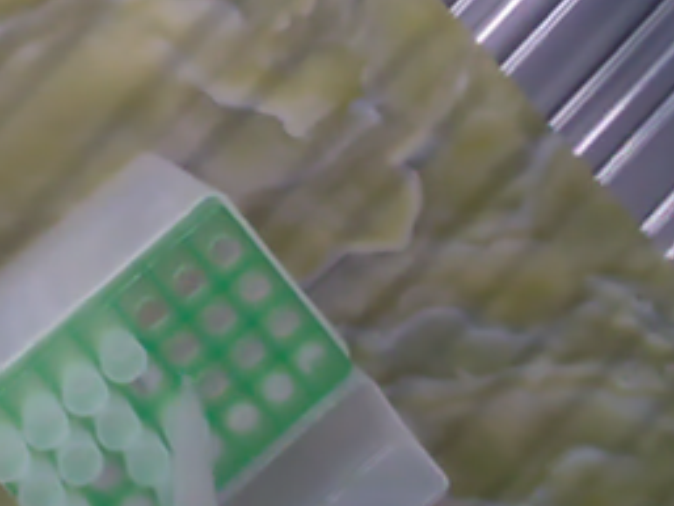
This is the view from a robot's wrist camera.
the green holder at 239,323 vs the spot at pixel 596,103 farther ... the spot at pixel 596,103
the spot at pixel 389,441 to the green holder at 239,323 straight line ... 12.6 centimetres
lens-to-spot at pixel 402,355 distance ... 59.9 centimetres
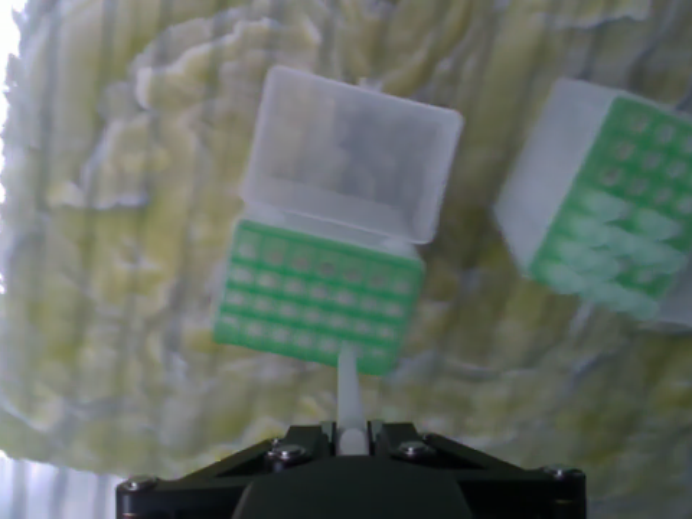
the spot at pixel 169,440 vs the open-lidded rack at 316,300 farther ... the spot at pixel 169,440
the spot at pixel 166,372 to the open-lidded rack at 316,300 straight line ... 24.0 centimetres
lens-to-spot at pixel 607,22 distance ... 48.2 centimetres
